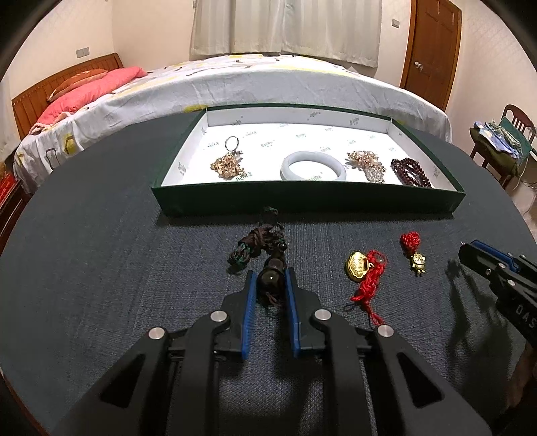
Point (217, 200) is 20mm above the work surface.
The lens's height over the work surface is 126mm.
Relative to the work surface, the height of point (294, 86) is 21mm.
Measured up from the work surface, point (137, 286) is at 0mm.
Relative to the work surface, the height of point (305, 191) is 26mm.
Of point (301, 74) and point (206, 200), point (301, 74) is higher.
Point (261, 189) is 29mm above the work surface.
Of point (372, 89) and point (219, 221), point (372, 89) is higher.
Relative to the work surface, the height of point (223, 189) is 31mm.
